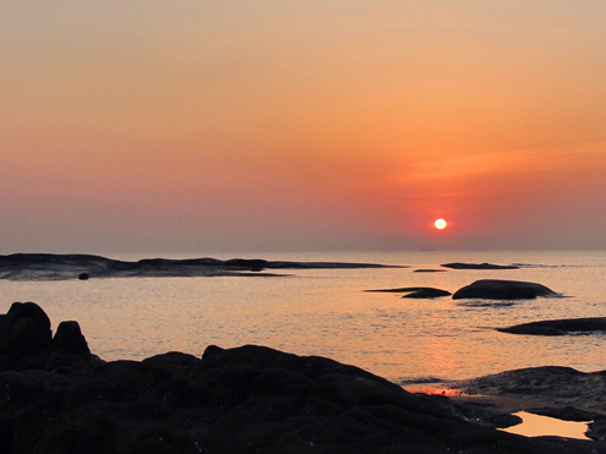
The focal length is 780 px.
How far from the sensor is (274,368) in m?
15.8

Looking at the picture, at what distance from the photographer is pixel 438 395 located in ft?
67.0

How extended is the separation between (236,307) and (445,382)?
39.1 metres

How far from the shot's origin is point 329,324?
4932 cm

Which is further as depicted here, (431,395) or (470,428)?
(431,395)

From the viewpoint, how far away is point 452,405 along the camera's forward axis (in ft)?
61.7

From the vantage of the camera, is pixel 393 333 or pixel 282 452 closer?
pixel 282 452

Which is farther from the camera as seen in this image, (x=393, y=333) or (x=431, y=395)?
(x=393, y=333)

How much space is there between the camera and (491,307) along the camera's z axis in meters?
64.0

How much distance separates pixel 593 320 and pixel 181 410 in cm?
3543

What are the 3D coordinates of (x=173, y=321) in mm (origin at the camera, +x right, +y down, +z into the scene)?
(-8029, 6113, 51302)

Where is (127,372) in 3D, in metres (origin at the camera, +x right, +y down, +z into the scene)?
(-3.48, 3.00, 16.48)

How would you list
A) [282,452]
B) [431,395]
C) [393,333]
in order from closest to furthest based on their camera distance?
[282,452] → [431,395] → [393,333]

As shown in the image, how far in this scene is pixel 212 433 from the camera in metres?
13.1

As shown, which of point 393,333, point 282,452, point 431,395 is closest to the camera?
point 282,452

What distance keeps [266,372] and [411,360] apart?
18042 mm

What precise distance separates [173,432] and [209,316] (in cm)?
4255

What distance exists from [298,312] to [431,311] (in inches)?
405

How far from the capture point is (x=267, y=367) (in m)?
16.5

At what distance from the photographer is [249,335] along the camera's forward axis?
4258 centimetres

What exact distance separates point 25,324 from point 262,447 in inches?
614

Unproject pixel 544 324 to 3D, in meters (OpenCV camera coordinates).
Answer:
(14.07, 5.75, 43.90)

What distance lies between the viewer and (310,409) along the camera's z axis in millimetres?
13860
